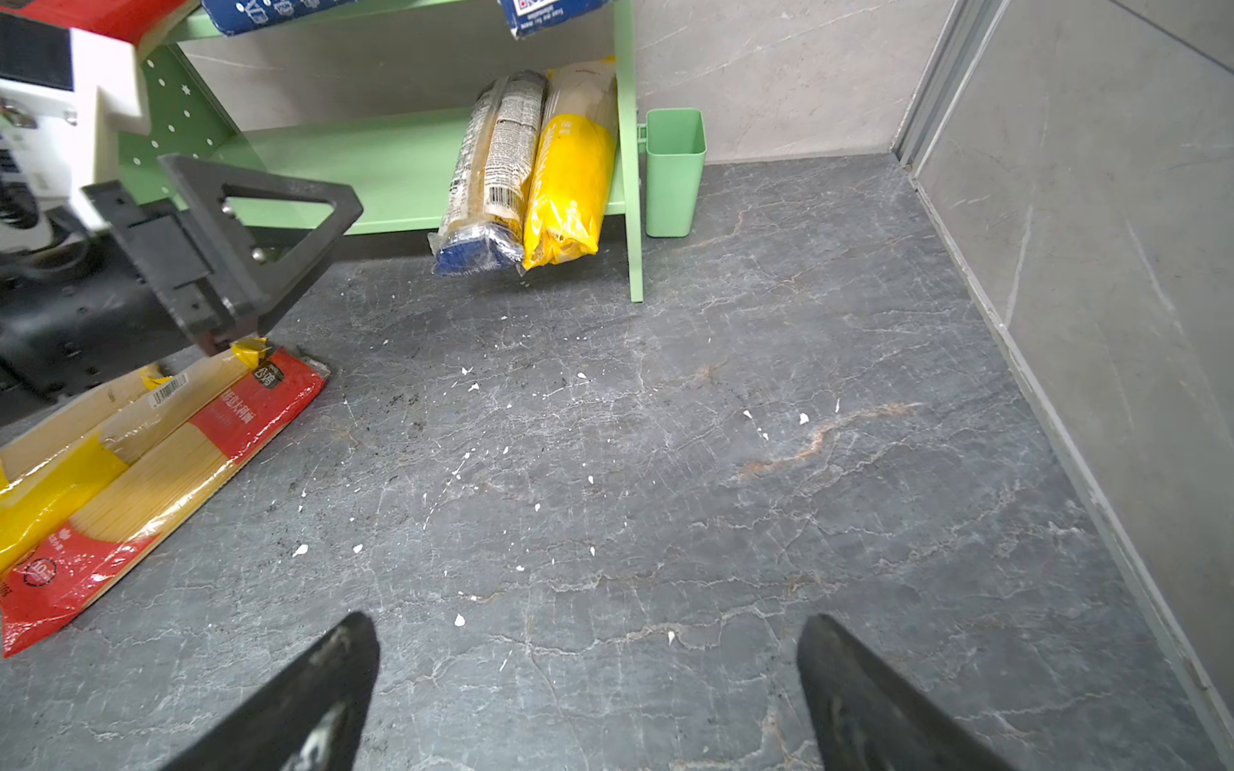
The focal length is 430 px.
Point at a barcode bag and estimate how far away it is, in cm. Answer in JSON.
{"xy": [83, 558], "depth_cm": 36.6}
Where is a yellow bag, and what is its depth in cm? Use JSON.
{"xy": [572, 180], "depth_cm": 32.8}
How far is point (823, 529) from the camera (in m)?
0.333
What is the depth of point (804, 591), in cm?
31.2
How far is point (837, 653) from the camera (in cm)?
8.0
